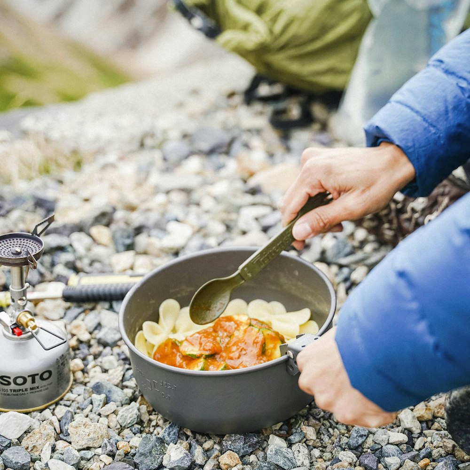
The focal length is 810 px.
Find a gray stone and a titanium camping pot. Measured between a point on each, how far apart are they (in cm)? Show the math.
Gray stone: at (210, 140), depth ≈ 114.4 cm
Titanium camping pot: at (224, 387), depth ≈ 60.0 cm
Difference across the image ≈ 24.7 cm
Depth difference = 114.4 − 60.0 = 54.4 cm
Total distance = √(difference across the image² + depth difference²) = √(24.7² + 54.4²) = 59.7 cm
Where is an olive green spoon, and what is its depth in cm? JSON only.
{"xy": [246, 271], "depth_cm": 66.8}
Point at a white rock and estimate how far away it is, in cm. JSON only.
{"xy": [52, 309], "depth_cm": 79.6}
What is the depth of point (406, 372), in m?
0.50
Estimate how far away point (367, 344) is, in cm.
50.5
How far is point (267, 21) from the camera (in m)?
1.13
